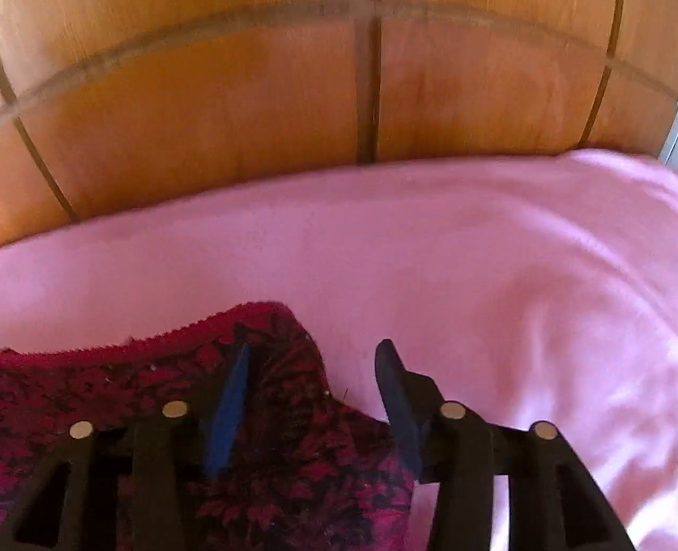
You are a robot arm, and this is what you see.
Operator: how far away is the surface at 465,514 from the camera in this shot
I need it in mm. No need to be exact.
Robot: In this image, the depth of the surface at 465,514 is roughly 47 mm.
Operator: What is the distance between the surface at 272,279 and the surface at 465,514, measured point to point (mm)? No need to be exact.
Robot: The 3D distance between the surface at 272,279 and the surface at 465,514 comes to 185 mm.
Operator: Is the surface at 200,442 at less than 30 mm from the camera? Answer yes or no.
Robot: no
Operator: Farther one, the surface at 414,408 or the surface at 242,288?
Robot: Comparing the surface at 414,408 with the surface at 242,288, the object at greater depth is the surface at 242,288.
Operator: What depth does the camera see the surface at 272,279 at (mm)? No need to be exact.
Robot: By my estimate, the surface at 272,279 is 213 mm from the camera.
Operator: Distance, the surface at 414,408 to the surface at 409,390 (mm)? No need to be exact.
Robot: The Euclidean distance from the surface at 414,408 to the surface at 409,390 measures 9 mm.
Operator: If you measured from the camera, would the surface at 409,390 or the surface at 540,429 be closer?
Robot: In the depth comparison of the surface at 409,390 and the surface at 540,429, the closer one is the surface at 540,429.
